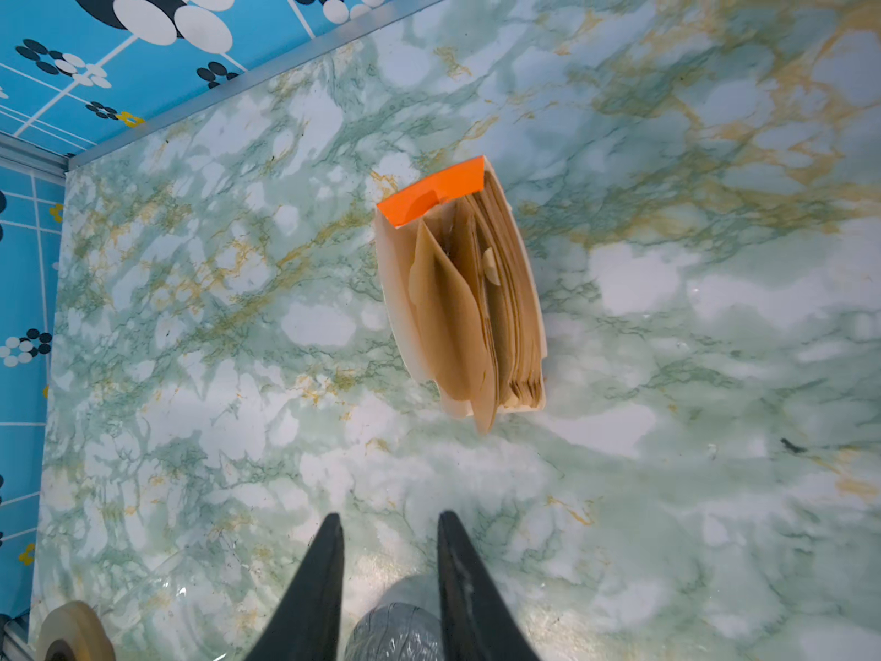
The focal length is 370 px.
Is the orange holder at 433,193 still farther away than 21 cm along the line the tool tip is pointing? Yes or no? No.
what in-plane offset gets the end effector aligned with the orange holder at 433,193 in the wrist cam view
Answer in a sentence. The alignment correction needed for the orange holder at 433,193 in the end effector's frame is 2.2 cm right and 6.1 cm up.
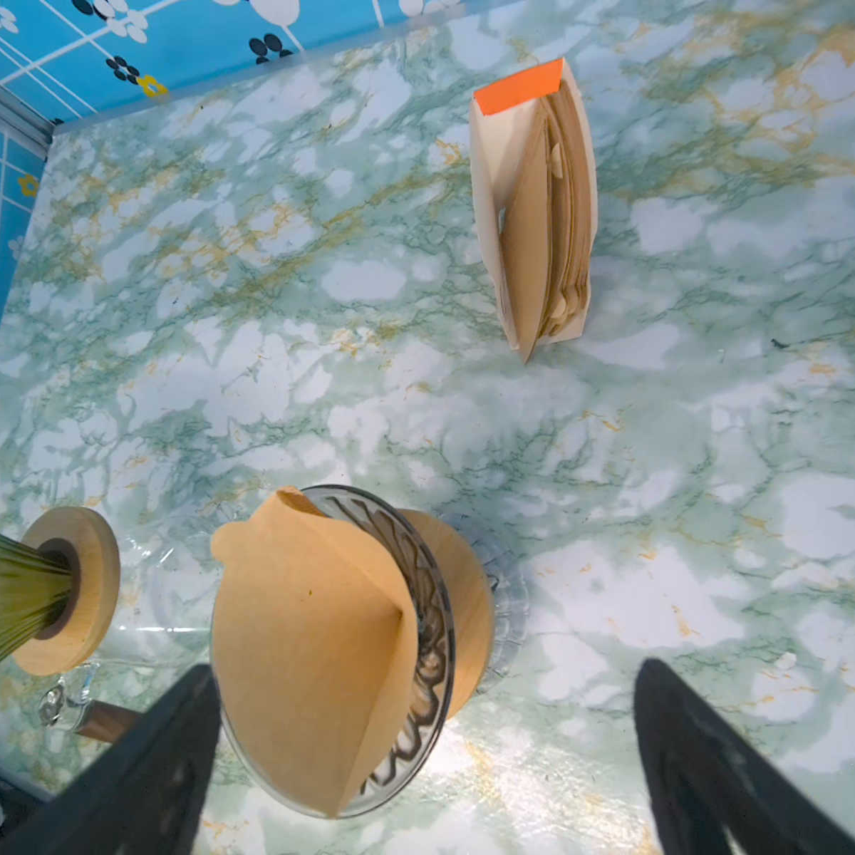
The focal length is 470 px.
Is the filter pack at 538,214 still farther away than 60 cm along the line the tool tip is pointing? Yes or no? No.
what in-plane offset gets the end effector aligned with the filter pack at 538,214 in the wrist cam view
Answer in a sentence. The alignment correction needed for the filter pack at 538,214 in the end effector's frame is 7.2 cm right and 5.9 cm up.
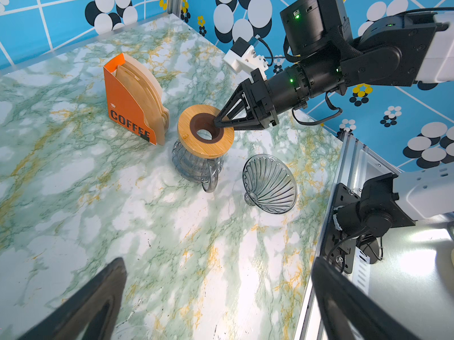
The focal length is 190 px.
Is the orange holder at 125,100 still farther away than 39 cm along the line the tool tip is pointing? Yes or no? No.
what in-plane offset gets the end effector aligned with the orange holder at 125,100 in the wrist cam view
Answer in a sentence. The alignment correction needed for the orange holder at 125,100 in the end effector's frame is 16.0 cm left and 2.1 cm up.
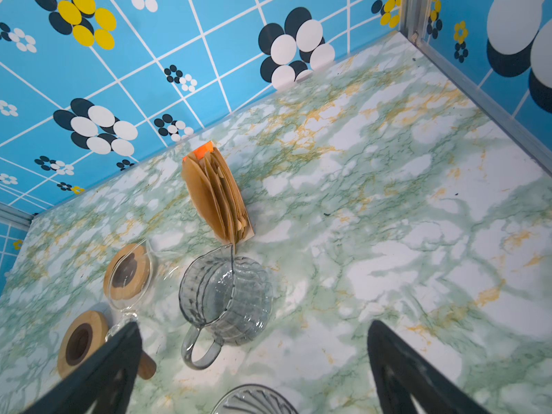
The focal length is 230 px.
Is the coffee filters at 215,193 still farther away than 10 cm along the line the tool tip is pointing? Yes or no? Yes.
